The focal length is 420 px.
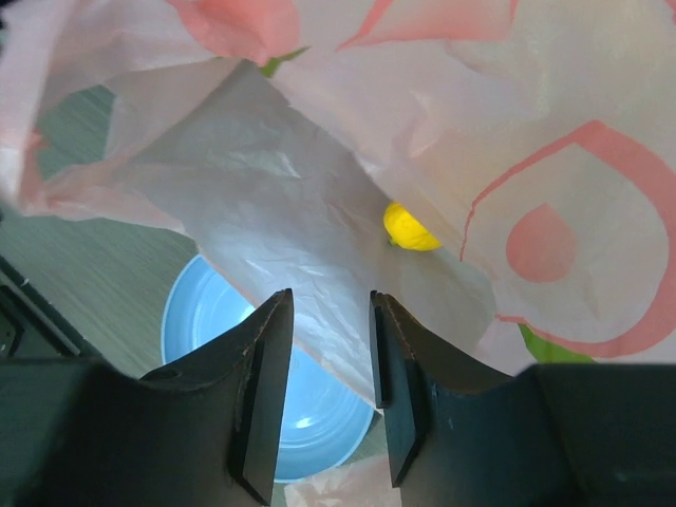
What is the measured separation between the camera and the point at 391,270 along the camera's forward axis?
293 mm

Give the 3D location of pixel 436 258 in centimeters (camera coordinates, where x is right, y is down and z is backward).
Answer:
(6.9, 0.4, -29.3)

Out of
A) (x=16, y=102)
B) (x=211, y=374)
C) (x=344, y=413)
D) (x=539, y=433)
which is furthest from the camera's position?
(x=344, y=413)

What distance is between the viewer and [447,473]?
0.062m

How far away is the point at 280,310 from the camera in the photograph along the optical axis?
0.400 ft

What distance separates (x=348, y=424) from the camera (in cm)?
31.1

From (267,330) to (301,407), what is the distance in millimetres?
257

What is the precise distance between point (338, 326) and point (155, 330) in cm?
22.3

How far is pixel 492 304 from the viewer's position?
0.277m

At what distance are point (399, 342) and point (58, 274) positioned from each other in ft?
1.580

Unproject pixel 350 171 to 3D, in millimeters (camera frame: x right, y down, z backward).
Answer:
(8, -59, -303)

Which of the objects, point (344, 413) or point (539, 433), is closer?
point (539, 433)

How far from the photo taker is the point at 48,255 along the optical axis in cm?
45.6

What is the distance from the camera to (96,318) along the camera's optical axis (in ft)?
1.423

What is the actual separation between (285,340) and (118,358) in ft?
1.227

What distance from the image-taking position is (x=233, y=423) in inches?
2.81

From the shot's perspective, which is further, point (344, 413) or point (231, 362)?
point (344, 413)
